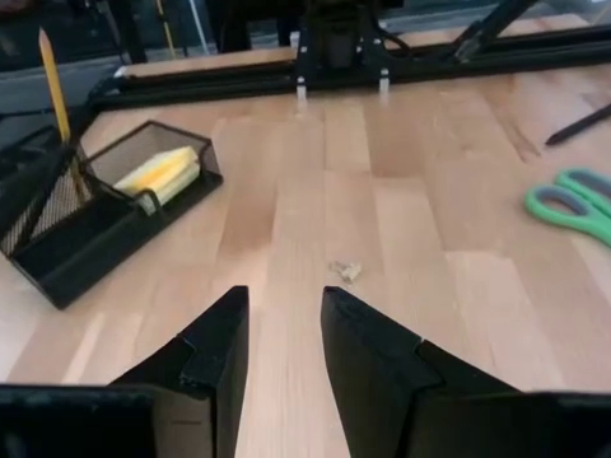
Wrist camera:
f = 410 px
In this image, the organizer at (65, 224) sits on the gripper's left.
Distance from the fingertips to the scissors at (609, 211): thirteen inches.
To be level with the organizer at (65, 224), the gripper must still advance eleven inches.
